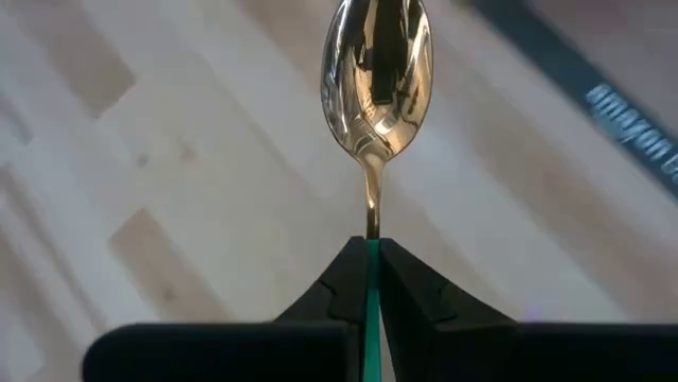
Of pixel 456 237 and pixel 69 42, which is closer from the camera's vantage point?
pixel 456 237

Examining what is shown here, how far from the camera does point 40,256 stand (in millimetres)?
256

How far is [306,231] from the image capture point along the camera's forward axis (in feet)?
0.729

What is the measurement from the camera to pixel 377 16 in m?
0.106

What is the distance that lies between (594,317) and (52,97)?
1.305 feet

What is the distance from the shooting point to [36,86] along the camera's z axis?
0.268 metres

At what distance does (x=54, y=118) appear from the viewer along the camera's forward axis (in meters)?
0.263

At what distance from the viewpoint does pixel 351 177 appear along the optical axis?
0.720 ft

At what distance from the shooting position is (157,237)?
241 mm

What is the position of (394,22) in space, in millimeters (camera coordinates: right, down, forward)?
(17, -52, 106)

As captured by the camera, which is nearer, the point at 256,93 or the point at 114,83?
the point at 256,93

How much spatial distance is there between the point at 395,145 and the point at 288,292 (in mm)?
145

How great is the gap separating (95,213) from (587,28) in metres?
0.346

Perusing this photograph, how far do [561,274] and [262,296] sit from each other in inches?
7.10

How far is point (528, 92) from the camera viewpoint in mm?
204

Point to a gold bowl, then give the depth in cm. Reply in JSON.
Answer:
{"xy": [378, 73], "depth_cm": 10.8}

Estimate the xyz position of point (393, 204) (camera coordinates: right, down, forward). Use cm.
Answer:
(3.3, 0.7, 21.4)

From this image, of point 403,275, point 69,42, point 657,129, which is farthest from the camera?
point 69,42
